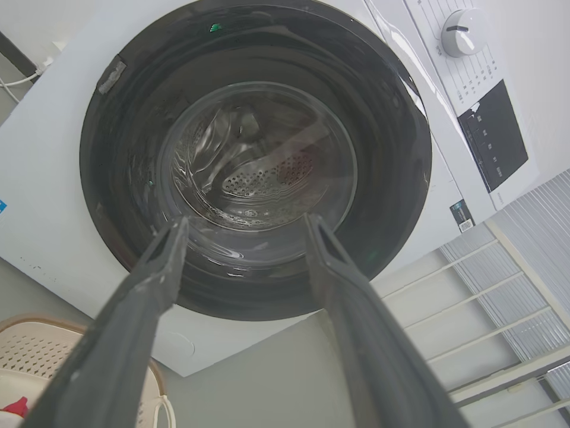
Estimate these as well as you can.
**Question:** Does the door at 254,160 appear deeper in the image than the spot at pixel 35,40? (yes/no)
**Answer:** No

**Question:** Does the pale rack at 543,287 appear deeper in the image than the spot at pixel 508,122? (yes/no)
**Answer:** Yes

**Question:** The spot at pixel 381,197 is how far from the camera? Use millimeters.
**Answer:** 450 millimeters

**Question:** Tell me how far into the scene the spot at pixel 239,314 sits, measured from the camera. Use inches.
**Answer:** 20.4 inches

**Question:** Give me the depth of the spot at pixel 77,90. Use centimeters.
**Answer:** 35.4 centimeters

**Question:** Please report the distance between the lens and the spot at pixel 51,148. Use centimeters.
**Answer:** 39.0 centimeters

